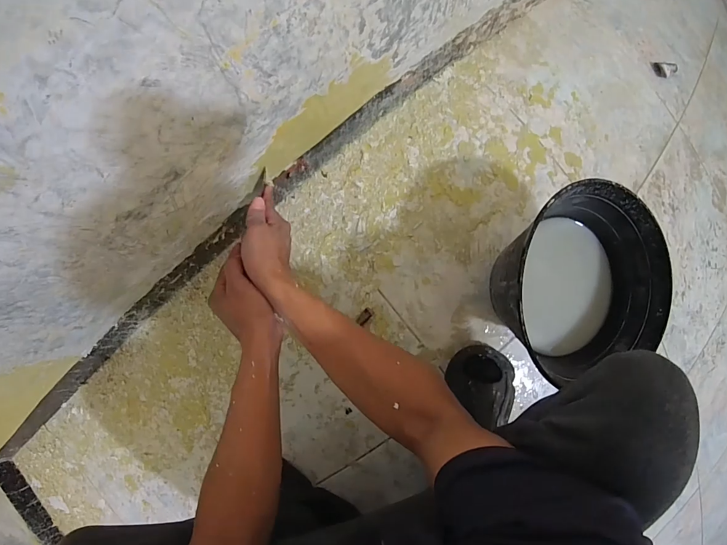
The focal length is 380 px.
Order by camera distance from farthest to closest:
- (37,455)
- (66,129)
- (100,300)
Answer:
1. (37,455)
2. (100,300)
3. (66,129)

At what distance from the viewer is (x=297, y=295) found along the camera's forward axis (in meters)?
0.403

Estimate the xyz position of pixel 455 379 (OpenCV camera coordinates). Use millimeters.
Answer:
(149, 163, 560)

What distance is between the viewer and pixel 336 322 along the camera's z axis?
39.5 cm

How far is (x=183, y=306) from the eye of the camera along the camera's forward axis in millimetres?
601

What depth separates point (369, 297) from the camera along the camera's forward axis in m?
0.600

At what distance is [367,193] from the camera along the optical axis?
1.980 ft

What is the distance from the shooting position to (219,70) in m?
0.247

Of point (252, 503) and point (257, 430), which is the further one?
point (257, 430)

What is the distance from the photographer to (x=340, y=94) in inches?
16.75

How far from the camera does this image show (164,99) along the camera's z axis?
0.750ft

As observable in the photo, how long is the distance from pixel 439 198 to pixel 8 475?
4.094 feet

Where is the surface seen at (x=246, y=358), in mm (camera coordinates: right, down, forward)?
(-125, 95, 392)

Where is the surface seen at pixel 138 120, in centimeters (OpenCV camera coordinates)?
(-15.9, -11.6, 22.5)

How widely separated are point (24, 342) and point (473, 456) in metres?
0.512

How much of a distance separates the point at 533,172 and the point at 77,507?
125.5 centimetres

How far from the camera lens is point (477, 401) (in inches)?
21.19

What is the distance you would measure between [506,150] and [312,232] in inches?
14.42

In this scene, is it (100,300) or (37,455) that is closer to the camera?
(100,300)

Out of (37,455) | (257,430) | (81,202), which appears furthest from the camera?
(37,455)

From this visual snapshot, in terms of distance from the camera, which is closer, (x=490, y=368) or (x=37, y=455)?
(x=490, y=368)

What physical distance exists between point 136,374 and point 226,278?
380mm

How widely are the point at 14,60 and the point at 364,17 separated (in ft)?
1.016
